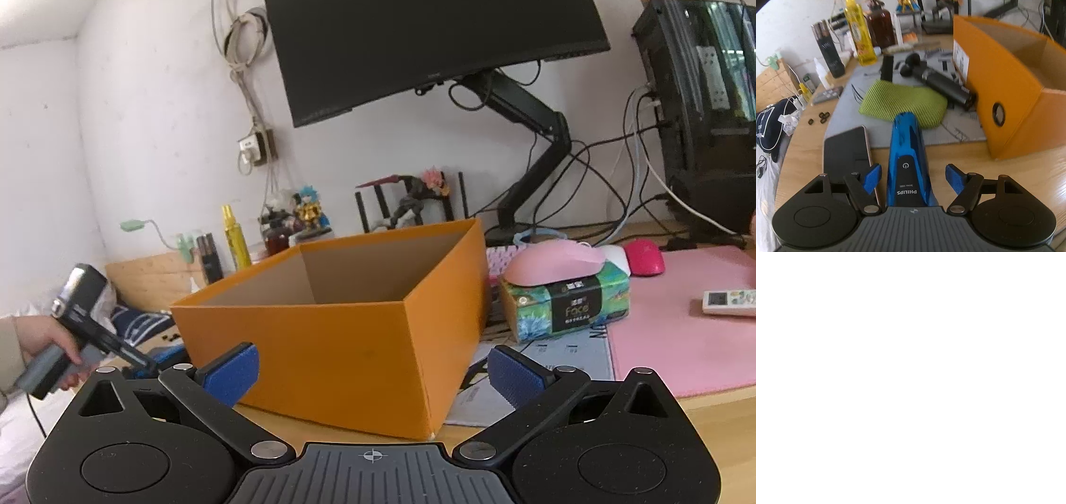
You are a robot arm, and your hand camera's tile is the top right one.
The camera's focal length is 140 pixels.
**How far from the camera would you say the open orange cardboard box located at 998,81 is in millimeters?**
129

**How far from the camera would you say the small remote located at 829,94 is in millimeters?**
286

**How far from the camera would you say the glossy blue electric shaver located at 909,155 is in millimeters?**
123

